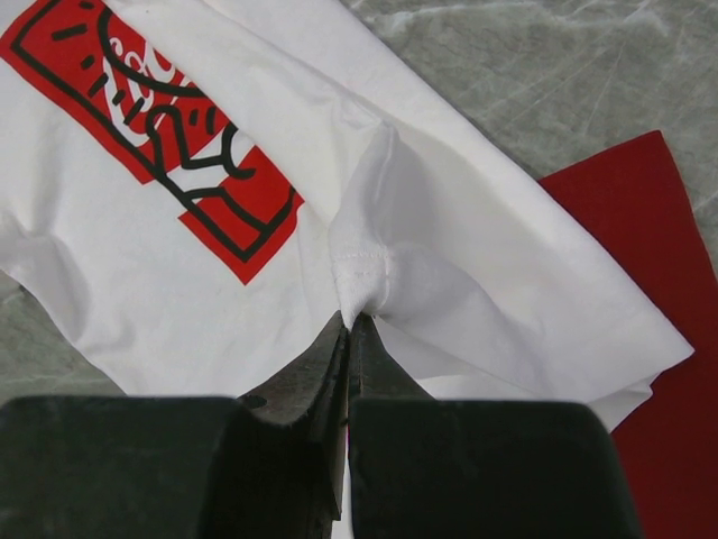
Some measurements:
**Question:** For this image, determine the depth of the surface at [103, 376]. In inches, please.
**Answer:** Around 12.6 inches.

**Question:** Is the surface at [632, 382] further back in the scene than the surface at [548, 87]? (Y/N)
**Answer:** N.

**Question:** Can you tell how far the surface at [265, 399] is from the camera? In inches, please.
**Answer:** Around 3.0 inches.

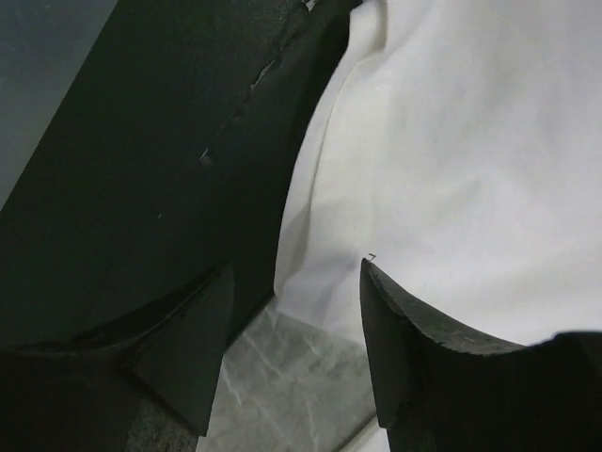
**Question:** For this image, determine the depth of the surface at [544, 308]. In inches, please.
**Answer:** Around 7.4 inches.

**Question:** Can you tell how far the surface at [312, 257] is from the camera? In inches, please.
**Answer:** Around 6.9 inches.

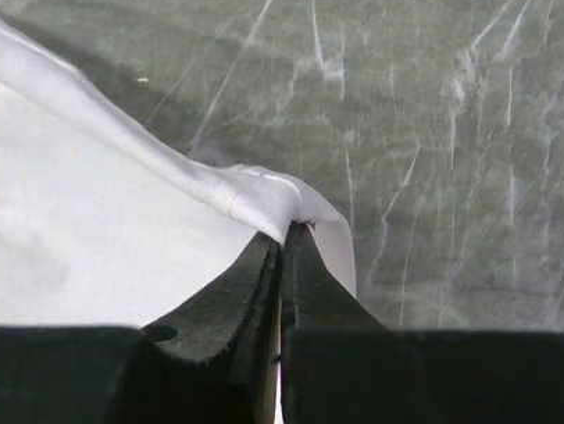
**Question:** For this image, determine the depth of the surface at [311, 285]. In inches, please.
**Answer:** Around 3.9 inches.

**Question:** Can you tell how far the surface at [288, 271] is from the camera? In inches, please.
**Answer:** Around 4.2 inches.

